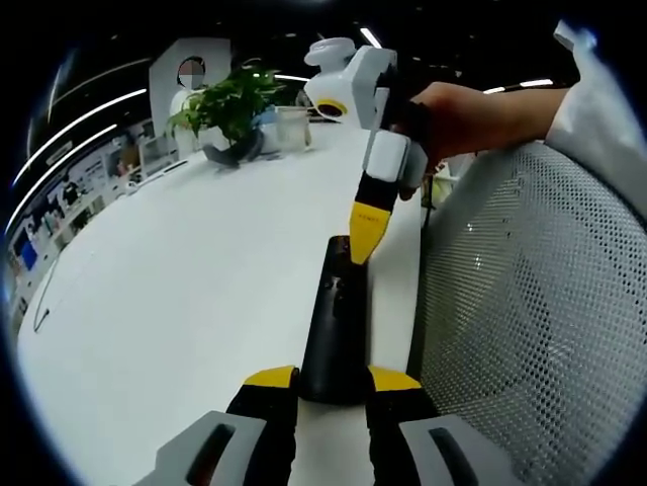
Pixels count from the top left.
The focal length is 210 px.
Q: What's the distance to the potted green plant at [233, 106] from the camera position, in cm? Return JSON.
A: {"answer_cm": 43.5}
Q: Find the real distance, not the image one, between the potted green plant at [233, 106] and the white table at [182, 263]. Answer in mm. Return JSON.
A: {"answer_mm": 498}
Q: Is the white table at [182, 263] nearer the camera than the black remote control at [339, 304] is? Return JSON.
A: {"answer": false}
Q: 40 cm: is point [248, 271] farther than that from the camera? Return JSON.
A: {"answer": false}
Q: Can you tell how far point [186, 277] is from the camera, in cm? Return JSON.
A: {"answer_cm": 19.2}
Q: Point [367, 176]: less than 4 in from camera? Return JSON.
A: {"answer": false}
